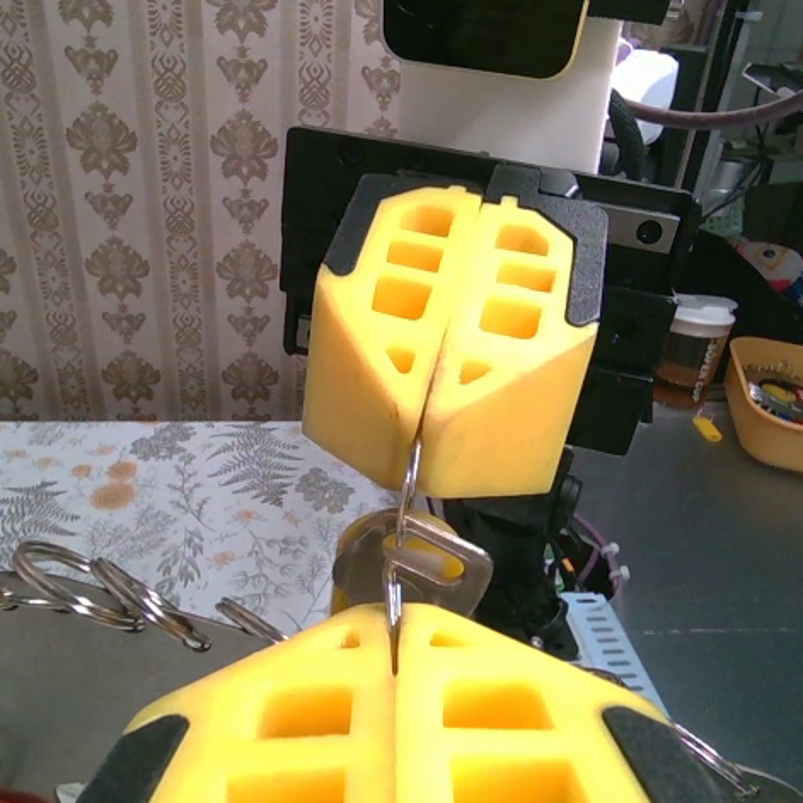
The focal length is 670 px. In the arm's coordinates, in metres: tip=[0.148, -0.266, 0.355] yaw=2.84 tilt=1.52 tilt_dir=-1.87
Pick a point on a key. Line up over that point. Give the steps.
Key: pixel (427, 563)
Where the gripper would land: below the picture
Gap right in the picture ~ 0.006 m
Gap up in the picture ~ 0.019 m
Picture right, in the arm's axes = (cos(yaw), sin(yaw)) = (cos(2.84), sin(2.84)) = (-0.955, 0.297)
Picture up, in the arm's axes = (-sin(yaw), cos(yaw)) = (-0.297, -0.955)
Move = gap right * picture right + gap up * picture up = 0.006 * (-0.955, 0.297) + 0.019 * (-0.297, -0.955) = (-0.011, -0.016) m
Goal = tip + move = (0.148, -0.266) + (-0.011, -0.016) = (0.137, -0.282) m
Length of the move = sqrt((-0.011)**2 + (-0.016)**2) = 0.019 m
Lined up before moving (within 0.02 m)? 0.019 < 0.02, so yes
